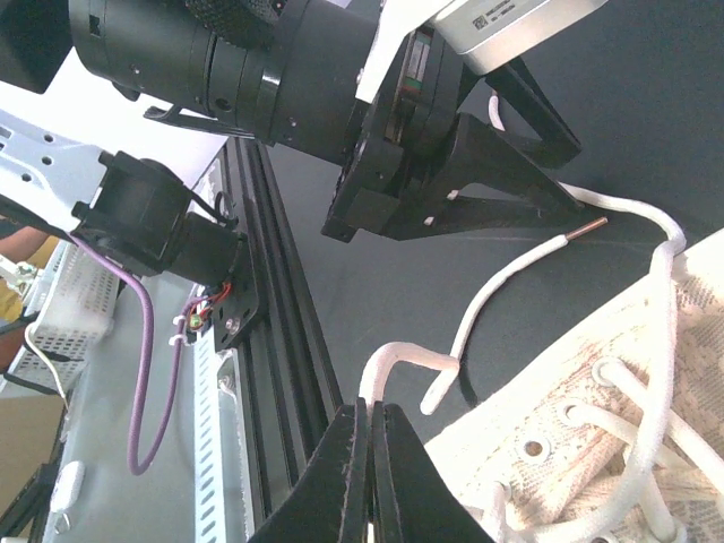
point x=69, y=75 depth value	58.2 centimetres.
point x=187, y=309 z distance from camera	50.2 centimetres.
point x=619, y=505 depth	10.6 centimetres.
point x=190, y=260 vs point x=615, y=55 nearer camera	Point x=615, y=55.
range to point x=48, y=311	66.9 centimetres.
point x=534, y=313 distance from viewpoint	20.3 centimetres.
